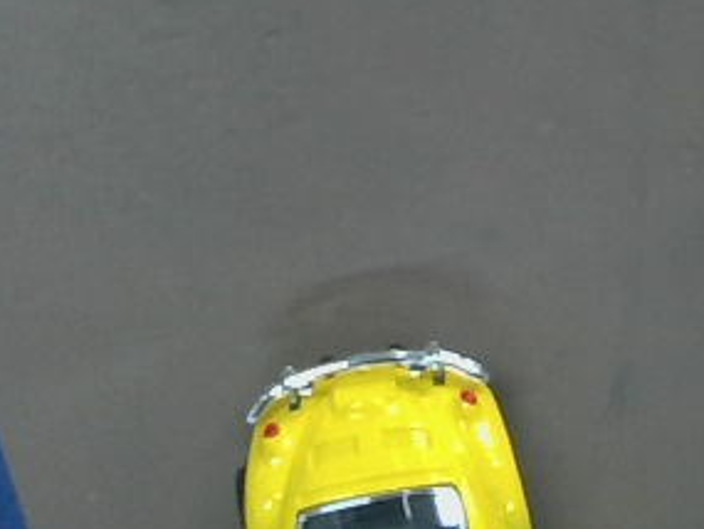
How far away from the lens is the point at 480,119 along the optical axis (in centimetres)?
19.6

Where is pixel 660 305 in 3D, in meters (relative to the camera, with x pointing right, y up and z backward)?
(0.054, -0.007, -0.198)

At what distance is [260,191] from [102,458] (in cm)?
5.7

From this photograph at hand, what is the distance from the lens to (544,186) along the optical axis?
0.646 ft

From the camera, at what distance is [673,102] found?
0.633ft

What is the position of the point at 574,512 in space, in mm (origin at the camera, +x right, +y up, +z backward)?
(40, -45, -204)

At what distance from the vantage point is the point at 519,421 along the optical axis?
20.3 centimetres

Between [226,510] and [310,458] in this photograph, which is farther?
[226,510]

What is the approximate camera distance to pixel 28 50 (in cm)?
20.2

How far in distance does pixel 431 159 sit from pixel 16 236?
0.242ft

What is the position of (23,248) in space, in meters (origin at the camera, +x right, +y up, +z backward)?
(-0.057, 0.003, -0.206)

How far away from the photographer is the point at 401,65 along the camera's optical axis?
19.6 centimetres

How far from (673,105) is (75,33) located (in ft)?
0.34

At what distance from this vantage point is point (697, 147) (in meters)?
0.19

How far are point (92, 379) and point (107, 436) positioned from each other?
0.01 metres

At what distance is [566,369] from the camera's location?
0.659 feet

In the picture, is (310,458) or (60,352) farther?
(60,352)

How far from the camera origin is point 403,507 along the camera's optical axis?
0.564 feet

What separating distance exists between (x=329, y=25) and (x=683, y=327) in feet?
0.26
